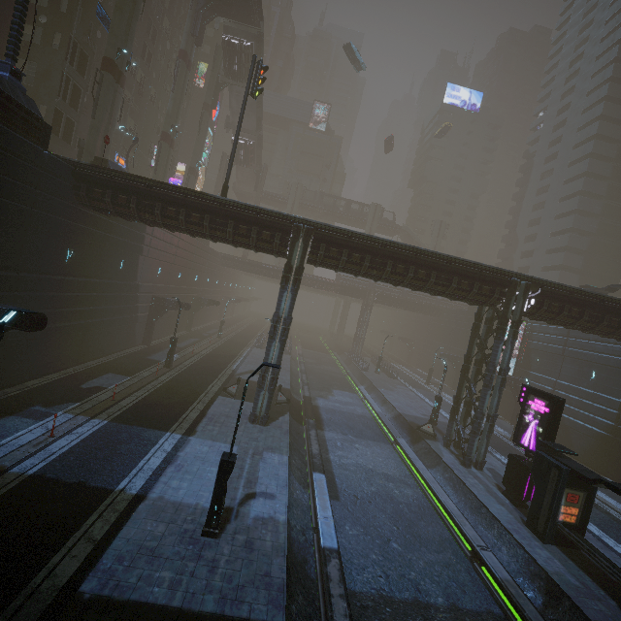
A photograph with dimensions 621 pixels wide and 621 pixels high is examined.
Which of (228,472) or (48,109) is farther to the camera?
(48,109)

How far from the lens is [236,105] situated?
47156mm

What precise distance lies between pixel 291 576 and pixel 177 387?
14.8m

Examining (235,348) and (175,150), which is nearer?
(235,348)

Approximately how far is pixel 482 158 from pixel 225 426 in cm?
9094

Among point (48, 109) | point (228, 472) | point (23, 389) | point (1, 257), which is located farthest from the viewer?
point (48, 109)

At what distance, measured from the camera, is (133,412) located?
16.3 metres

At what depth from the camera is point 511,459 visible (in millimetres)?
16828

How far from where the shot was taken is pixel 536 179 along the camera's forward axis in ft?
196

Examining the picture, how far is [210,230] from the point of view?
57.6ft

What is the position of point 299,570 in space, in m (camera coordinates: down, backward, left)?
(8.50, -10.16, 0.37)

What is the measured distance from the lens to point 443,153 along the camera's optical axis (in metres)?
78.5

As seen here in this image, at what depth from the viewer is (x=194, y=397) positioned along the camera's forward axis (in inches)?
798

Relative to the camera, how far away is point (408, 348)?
65312mm

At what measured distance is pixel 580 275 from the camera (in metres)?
51.0

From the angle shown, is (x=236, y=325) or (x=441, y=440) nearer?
(x=441, y=440)

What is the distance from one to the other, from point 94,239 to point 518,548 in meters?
27.4

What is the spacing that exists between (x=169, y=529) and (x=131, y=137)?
1768 inches

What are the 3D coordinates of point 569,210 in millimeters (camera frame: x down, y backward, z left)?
(-16283, -50344, -41927)

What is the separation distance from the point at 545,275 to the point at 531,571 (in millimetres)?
52859

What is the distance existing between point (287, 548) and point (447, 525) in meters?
8.78

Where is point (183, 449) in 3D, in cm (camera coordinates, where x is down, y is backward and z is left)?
(631, -1407, 574)

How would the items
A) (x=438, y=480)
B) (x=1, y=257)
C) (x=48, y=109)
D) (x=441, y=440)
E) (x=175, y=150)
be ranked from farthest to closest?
(x=175, y=150), (x=48, y=109), (x=441, y=440), (x=438, y=480), (x=1, y=257)
